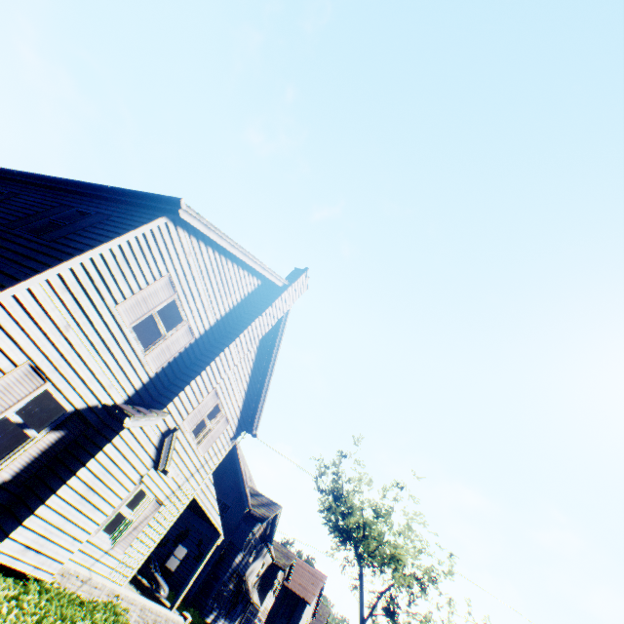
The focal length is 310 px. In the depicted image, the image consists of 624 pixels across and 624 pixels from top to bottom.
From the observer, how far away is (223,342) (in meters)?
10.9

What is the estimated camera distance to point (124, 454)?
26.7 feet

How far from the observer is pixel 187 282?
9.19 meters

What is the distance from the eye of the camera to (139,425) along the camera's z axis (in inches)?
323

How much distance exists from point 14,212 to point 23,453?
6799mm

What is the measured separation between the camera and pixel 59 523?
23.2ft

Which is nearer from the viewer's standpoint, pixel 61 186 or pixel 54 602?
pixel 54 602

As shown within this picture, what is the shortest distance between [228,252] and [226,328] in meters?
2.78

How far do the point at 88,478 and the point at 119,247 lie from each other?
217 inches

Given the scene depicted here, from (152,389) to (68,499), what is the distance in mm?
2979

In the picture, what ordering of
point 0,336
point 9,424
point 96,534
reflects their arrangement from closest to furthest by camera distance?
1. point 0,336
2. point 9,424
3. point 96,534

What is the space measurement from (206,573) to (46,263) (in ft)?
83.2

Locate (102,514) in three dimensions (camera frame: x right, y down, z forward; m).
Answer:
(-5.40, 5.22, 8.05)

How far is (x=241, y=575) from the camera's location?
82.3 feet

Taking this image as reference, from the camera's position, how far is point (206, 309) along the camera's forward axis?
1016cm

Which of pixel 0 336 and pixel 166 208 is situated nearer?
pixel 0 336

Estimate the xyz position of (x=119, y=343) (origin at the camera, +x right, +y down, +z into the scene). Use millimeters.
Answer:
(-4829, 795, 7824)

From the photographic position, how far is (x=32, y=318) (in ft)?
20.0

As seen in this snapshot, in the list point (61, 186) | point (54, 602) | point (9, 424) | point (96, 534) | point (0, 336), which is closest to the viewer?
point (0, 336)

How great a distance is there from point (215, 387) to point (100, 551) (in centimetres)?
552

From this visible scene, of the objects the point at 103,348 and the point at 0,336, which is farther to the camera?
the point at 103,348

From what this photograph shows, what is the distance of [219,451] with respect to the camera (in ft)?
43.1

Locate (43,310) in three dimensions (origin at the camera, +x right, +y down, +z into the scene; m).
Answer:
(-5.34, -0.03, 6.20)
